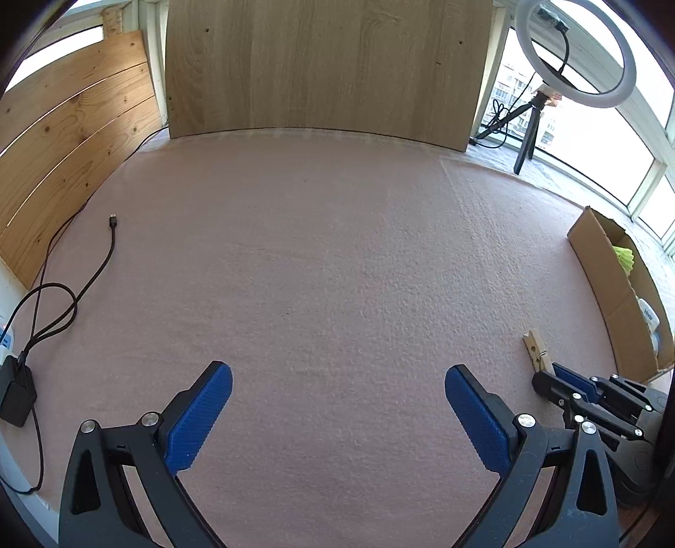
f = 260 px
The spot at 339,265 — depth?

0.208 m.

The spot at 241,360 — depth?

0.157 m.

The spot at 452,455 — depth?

0.129 m.

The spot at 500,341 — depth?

0.178 m.

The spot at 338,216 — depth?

0.242 m.

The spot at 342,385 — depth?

0.154 m.

